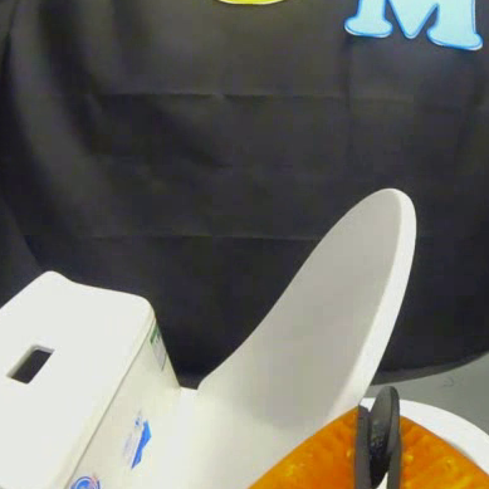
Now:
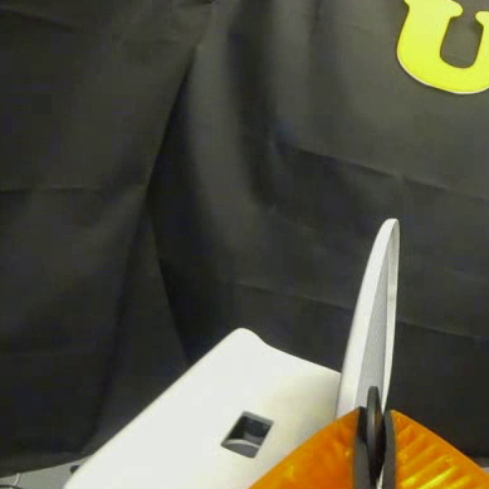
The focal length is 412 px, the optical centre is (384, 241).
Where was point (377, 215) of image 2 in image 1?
[204, 135]
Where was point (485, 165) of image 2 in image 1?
[306, 64]
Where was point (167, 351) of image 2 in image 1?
hidden
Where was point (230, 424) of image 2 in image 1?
[19, 358]
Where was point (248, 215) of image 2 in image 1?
[87, 171]
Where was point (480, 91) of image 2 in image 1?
out of view
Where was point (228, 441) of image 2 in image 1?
[19, 375]
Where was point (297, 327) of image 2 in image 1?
[158, 267]
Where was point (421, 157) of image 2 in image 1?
[233, 72]
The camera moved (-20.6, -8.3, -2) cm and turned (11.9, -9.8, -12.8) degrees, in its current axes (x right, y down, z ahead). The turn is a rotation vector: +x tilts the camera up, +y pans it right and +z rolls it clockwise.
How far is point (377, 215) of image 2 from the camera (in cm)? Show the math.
In image 1: (204, 135)
Lens distortion: too large to triangulate
Estimated depth ≈ 102.1 cm
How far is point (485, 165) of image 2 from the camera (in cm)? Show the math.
In image 1: (306, 64)
Lens distortion: too large to triangulate
Estimated depth ≈ 101.9 cm
